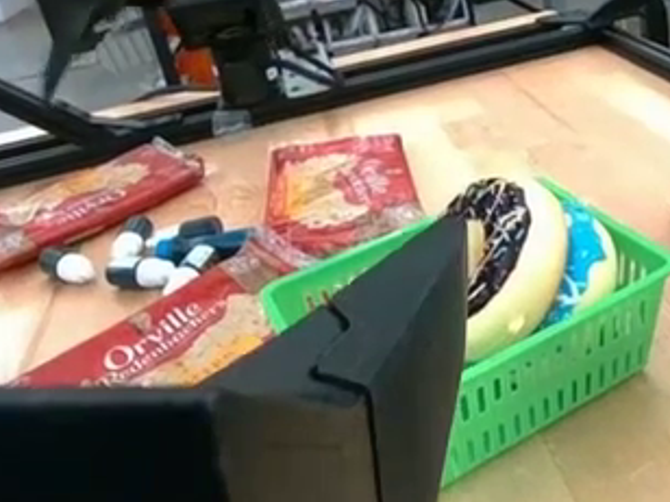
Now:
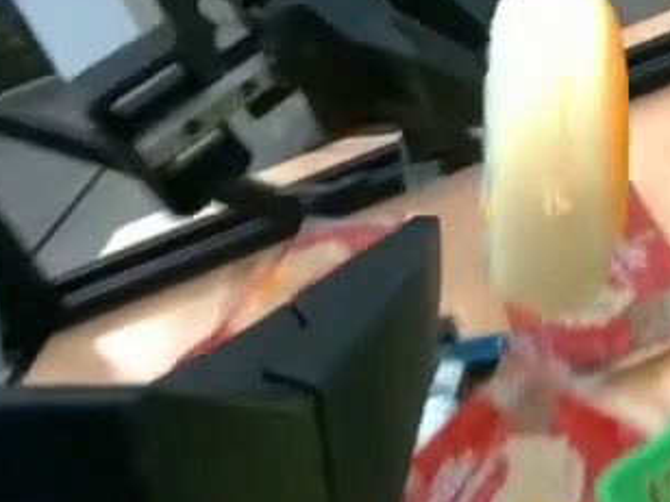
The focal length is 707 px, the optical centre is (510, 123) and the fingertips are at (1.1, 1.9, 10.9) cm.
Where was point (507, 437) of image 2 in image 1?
[230, 294]
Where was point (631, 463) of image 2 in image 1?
[290, 280]
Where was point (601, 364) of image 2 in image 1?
[325, 251]
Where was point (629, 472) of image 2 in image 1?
[288, 285]
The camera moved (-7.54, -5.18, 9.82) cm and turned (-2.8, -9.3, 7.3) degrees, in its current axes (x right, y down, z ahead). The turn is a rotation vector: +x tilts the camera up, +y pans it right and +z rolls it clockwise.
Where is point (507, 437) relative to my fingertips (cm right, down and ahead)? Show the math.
Same point in image 1: (230, 294)
Lens distortion: small
Corrected for the turn = (230, 294) rotated by (2.8, 9.3, -7.3) degrees = (378, 276)
Shift in y = 276 - 437 = -161 px
Pixels from centre = 276 - 123 = 153 px
Depth = (focal length × move down - pixels from centre × move ahead) / shift = (707 × (-5.18) - 153 × 9.82) / (-161) = (-3662.26 - 1502.46) / (-161) = -5164.72 / (-161) = 32.1 cm
Right of the camera ≈ -0.1 cm
Down from the camera ≈ 14.4 cm
From the fingertips = (right, down, depth) - fingertips = (-0.1, 14.4, 32.1) - (1.1, 1.9, 10.9) = (-1.2, 12.5, 21.2) cm
Would the fingertips close on that exact spot? no
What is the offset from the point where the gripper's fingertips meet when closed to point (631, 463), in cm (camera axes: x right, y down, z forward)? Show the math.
Same point in image 1: (290, 280)
Lens distortion: small
Corrected for the turn = (290, 280) rotated by (2.8, 9.3, -7.3) degrees = (430, 258)
Shift in y = 258 - 463 = -205 px
Pixels from centre = 258 - 123 = 135 px
Depth = (focal length × move down - pixels from centre × move ahead) / shift = (707 × (-5.18) - 135 × 9.82) / (-205) = (-3662.26 - 1325.7) / (-205) = -4987.96 / (-205) = 24.3 cm
Right of the camera = (x - centre x) × depth / focal length = (631 - 510) × 24.3 / 707 = 4.2 cm
Down from the camera = (y - centre y) × depth / focal length = (463 - 123) × 24.3 / 707 = 11.7 cm
From the fingertips = (right, down, depth) - fingertips = (4.2, 11.7, 24.3) - (1.1, 1.9, 10.9) = (3.1, 9.8, 13.4) cm
Would the fingertips close on that exact spot? no
